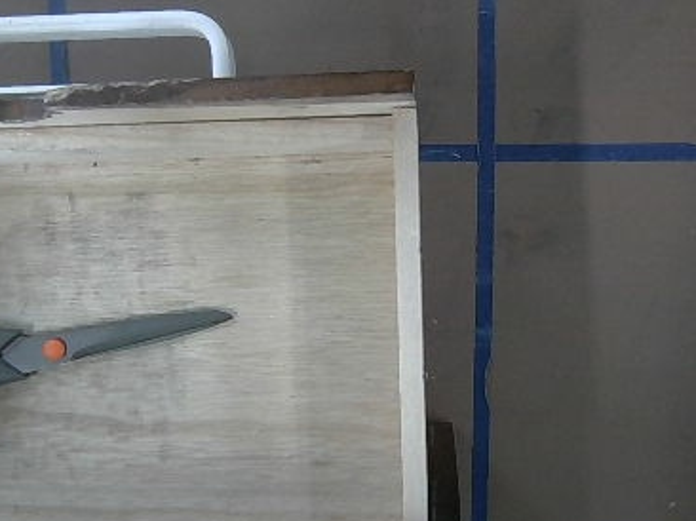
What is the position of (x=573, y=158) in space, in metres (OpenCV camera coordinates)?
(0.128, -0.058, 0.495)

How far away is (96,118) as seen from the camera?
0.353 metres

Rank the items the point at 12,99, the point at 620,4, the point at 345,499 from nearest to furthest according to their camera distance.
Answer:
the point at 12,99
the point at 345,499
the point at 620,4

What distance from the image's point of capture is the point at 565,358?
507 mm

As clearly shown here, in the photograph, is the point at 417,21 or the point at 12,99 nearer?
the point at 12,99

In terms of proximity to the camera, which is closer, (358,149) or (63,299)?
(358,149)

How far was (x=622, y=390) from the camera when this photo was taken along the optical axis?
50.5 centimetres

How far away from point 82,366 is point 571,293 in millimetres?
269

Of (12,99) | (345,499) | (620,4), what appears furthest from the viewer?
(620,4)

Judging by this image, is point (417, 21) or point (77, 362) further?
point (417, 21)

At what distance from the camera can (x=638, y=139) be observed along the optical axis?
49.0 centimetres

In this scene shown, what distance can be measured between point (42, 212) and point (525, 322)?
0.266 metres

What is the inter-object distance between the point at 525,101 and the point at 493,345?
141 mm

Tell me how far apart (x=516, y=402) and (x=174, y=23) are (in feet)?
0.943

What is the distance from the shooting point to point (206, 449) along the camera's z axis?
399 millimetres

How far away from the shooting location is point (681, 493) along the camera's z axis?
50.7cm

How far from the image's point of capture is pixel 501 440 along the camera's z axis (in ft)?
1.692

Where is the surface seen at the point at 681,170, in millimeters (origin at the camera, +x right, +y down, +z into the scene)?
(190, -52, 489)

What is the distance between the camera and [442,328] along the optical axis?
1.684 ft

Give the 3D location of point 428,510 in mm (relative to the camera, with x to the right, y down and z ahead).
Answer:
(33, 104, 359)

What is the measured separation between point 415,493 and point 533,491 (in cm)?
19.0

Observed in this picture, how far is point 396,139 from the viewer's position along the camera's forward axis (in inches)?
13.93

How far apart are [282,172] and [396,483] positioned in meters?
0.148
